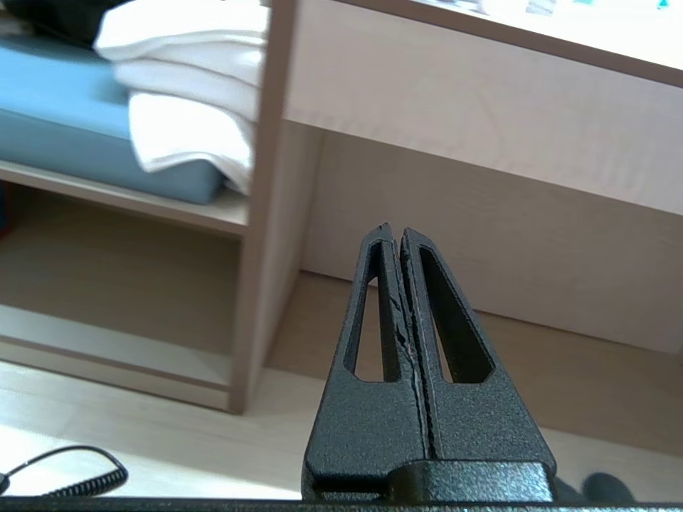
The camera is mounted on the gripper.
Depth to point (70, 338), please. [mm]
Somewhere near 904 mm.
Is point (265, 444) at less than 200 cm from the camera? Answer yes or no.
yes
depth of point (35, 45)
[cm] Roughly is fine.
Its depth is about 89 cm.
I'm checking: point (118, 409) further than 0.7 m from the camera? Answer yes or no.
yes
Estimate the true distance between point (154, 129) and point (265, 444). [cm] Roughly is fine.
I'd say 59 cm.
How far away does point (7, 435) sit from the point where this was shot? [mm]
I'd say 800 mm.
